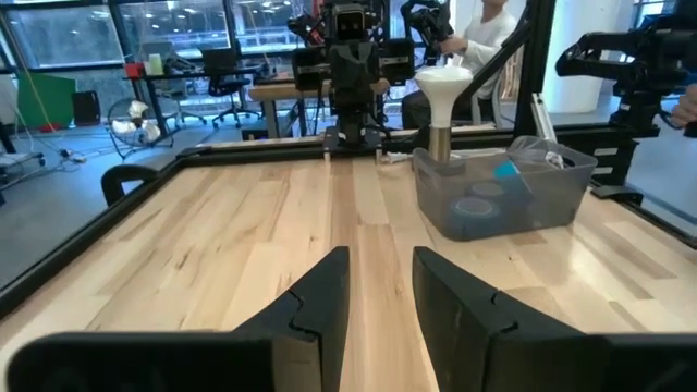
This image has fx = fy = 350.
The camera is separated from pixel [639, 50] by 67.7 cm.
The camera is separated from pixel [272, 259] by 41.5 cm.
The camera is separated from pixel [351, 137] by 73.1 cm.
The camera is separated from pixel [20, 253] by 216.4 cm.
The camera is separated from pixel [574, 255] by 38.5 cm.
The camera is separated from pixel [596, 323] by 29.5 cm.
